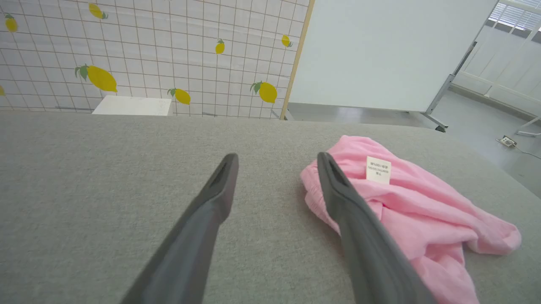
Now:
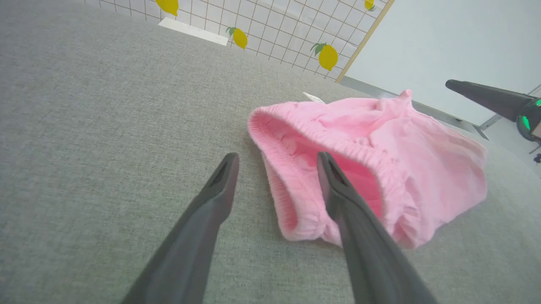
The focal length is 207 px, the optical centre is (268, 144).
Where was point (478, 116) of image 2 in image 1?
[420, 104]
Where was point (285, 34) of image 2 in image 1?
[223, 83]
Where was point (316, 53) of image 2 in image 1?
[256, 91]
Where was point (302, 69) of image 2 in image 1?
[248, 107]
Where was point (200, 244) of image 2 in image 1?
on the gripper
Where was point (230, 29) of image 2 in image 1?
[171, 91]
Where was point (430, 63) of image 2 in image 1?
[360, 73]
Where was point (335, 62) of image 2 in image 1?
[275, 95]
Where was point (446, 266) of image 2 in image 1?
hidden
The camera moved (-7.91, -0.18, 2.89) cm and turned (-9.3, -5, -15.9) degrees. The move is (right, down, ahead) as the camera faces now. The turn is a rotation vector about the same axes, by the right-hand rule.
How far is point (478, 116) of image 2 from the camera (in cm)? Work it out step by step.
In image 1: (420, 104)
Lens distortion: too large to triangulate
Depth by eye ≈ 121.5 cm
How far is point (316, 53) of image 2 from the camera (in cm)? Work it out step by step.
In image 1: (256, 91)
Lens distortion: small
With the camera's turn undone = (256, 91) rotated by (9.3, 5, 15.9) degrees = (294, 55)
Shift in x = 294 − 316 = -22 px
Pixels from centre = 294 − 268 = 26 px
Depth = (focal length × move right − pixels from centre × move ahead) / shift = (207 × (-7.91) − 26 × 2.89) / (-22) = (-1637.37 − 75.14) / (-22) = -1712.51 / (-22) = 77.8 cm
